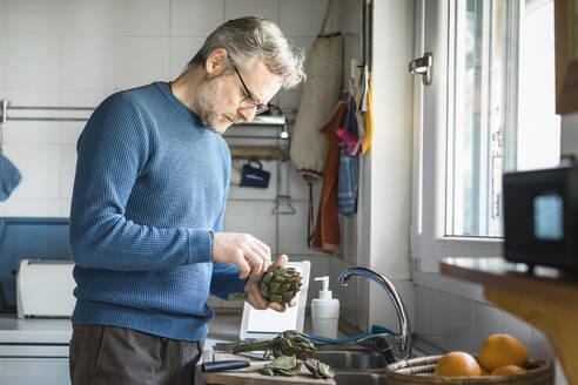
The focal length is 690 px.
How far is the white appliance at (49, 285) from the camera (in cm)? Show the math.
Endpoints: (44, 260), (44, 317)
Physical size ≈ 23.6 cm
Size in pixels = 317 − 260 = 57 px
Distance from the camera = focal length × physical size / size in pixels = 690 × 23.6 / 57 = 285.7 cm
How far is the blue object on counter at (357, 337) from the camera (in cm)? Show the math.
Endpoints: (313, 341), (389, 329)
Physical size ≈ 22.0 cm
Size in pixels = √((389 − 313)² + (341 − 329)²) = 77 px
Distance from the camera = focal length × physical size / size in pixels = 690 × 22.0 / 77 = 197.1 cm
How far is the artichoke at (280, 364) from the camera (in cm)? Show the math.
Endpoints: (260, 370), (299, 370)
Physical size ≈ 8.7 cm
Size in pixels = 299 − 260 = 39 px
Distance from the camera = focal length × physical size / size in pixels = 690 × 8.7 / 39 = 153.9 cm
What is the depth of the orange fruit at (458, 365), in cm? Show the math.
Endpoints: (435, 370), (482, 371)
Physical size ≈ 7.6 cm
Size in pixels = √((482 − 435)² + (371 − 370)²) = 47 px
Distance from the camera = focal length × physical size / size in pixels = 690 × 7.6 / 47 = 111.6 cm
